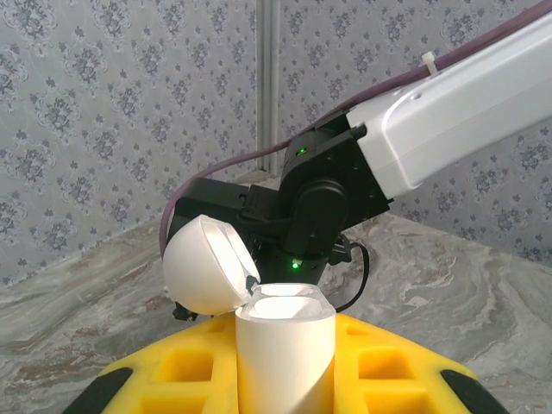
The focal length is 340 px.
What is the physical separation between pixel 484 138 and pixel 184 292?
0.628 feet

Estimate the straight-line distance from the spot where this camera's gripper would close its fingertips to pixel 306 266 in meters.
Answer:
0.15

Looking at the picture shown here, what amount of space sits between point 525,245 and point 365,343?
0.77m

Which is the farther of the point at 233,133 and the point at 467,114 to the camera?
the point at 233,133

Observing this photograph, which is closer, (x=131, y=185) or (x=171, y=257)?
(x=171, y=257)

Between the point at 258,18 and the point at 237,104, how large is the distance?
202 millimetres

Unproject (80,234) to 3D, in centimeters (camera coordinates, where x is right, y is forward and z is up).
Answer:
(-34.4, 59.8, -4.8)

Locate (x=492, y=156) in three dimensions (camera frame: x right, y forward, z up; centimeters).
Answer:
(41.8, 64.4, 9.7)

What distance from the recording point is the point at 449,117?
0.19 m

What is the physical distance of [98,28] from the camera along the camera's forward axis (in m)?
0.52

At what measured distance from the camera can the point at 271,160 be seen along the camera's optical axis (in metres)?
0.97

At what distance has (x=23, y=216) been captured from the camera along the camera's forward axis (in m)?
0.51

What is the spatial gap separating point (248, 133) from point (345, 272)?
0.49 meters

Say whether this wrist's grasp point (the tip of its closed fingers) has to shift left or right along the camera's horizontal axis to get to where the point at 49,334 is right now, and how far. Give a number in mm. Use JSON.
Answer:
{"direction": "left", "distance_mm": 294}

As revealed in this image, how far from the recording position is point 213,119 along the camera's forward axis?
0.78 m

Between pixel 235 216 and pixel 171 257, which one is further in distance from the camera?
pixel 235 216

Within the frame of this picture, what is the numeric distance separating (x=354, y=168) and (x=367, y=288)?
1.223ft

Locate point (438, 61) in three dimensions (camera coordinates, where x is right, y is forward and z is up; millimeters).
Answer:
(92, 188, 81)

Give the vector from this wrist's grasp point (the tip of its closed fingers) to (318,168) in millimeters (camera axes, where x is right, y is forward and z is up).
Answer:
(25, 109, 58)

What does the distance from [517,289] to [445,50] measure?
1.436ft

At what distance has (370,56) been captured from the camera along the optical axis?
71.2cm

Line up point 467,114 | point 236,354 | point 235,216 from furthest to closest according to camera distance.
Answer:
point 235,216
point 467,114
point 236,354

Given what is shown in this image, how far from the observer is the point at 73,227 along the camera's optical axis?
1.913 feet

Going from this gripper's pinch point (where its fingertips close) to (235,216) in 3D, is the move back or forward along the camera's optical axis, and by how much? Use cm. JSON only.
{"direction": "forward", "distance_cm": 13.3}

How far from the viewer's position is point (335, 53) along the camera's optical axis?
2.478 ft

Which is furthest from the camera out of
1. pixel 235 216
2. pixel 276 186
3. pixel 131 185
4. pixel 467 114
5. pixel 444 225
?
pixel 276 186

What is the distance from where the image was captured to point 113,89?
0.56m
